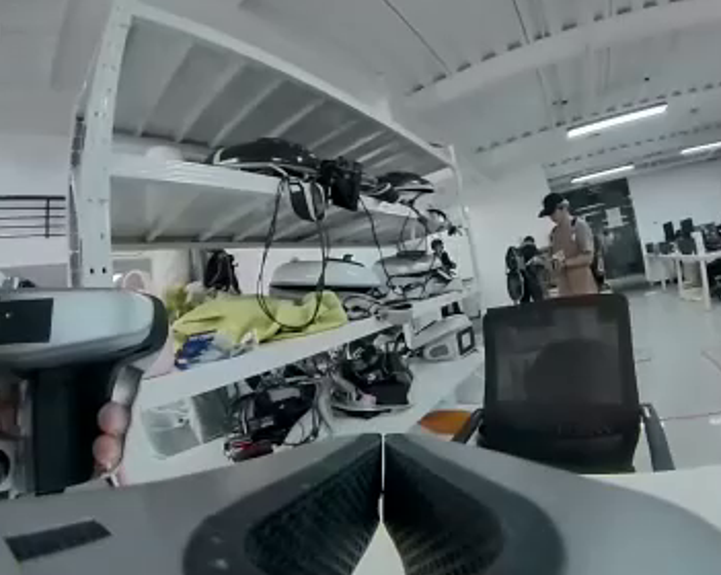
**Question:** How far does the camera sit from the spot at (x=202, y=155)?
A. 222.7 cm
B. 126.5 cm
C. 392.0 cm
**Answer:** B.

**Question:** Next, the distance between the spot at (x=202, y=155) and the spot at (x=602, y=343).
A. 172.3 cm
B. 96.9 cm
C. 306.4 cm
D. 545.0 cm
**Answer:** A.

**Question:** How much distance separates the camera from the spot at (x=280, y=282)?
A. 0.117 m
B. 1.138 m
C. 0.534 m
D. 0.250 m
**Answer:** B.

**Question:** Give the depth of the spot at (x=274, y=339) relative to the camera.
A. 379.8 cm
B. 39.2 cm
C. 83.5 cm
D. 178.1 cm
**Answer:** C.

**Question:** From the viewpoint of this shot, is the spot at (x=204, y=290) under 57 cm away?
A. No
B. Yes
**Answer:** A.

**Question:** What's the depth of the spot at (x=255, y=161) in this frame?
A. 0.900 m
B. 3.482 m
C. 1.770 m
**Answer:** A.

